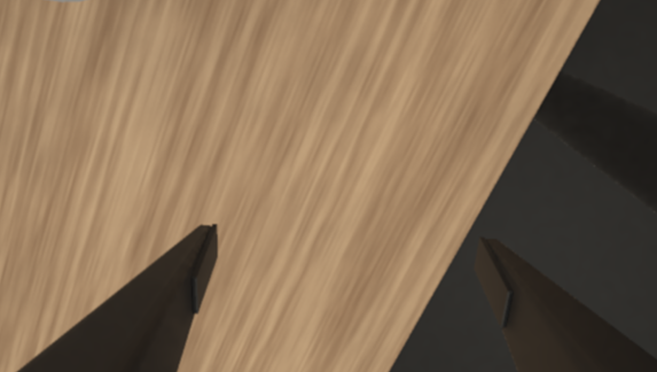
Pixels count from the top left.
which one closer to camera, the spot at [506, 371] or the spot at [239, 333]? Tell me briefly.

The nearer one is the spot at [239, 333].

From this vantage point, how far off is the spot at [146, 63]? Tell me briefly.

Approximately 0.315 meters.

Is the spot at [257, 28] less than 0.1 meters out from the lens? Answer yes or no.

No

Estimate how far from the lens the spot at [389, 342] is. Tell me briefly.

Depth: 0.377 meters.

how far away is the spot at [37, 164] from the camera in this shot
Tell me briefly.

Close to 0.338 meters.

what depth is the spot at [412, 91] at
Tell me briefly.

0.317 meters, roughly.

